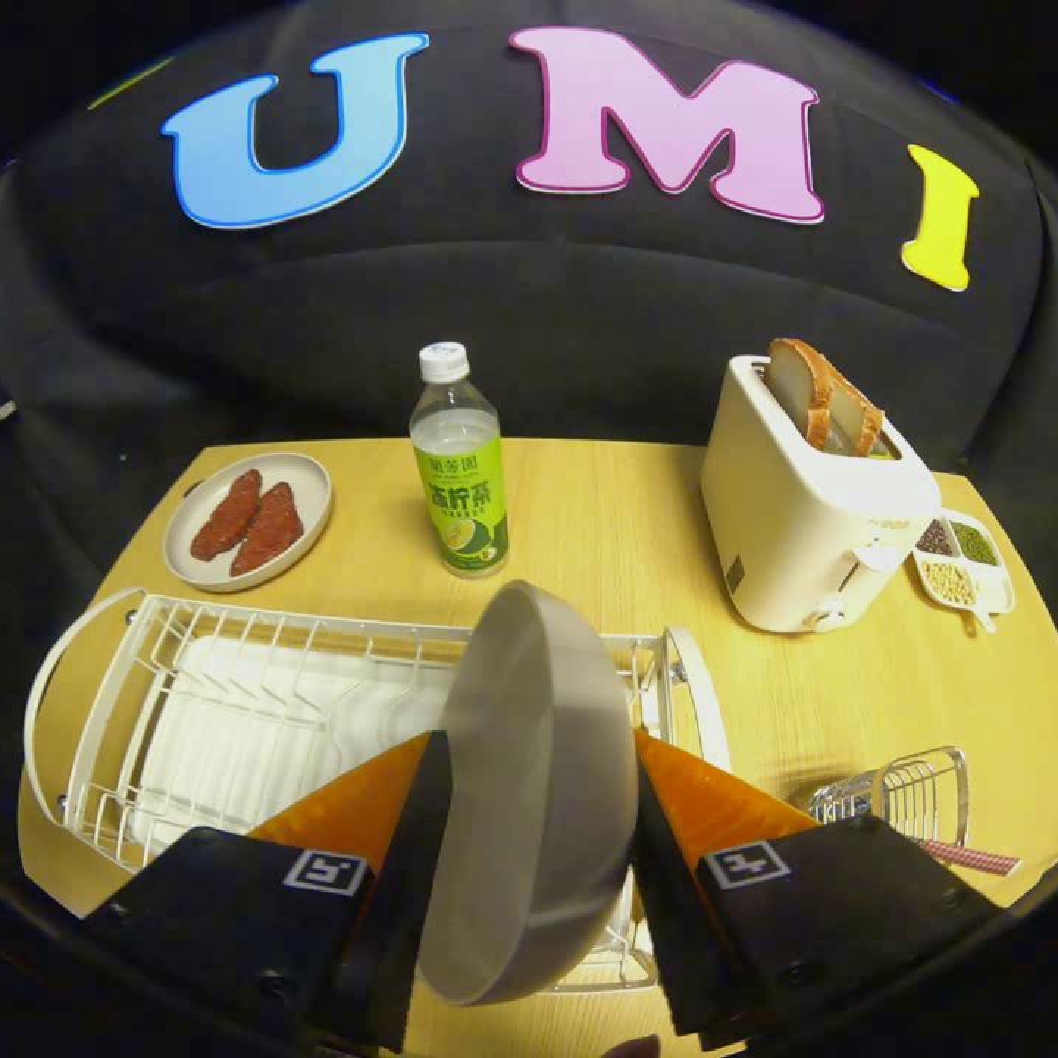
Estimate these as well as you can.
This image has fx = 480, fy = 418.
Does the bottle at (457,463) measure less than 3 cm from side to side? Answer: No.
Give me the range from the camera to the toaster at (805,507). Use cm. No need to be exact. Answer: 25 cm.
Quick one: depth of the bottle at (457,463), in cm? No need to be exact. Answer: 30 cm.
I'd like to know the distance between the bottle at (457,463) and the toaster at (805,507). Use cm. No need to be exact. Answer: 22 cm.
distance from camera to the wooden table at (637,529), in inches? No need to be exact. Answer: 17 in.
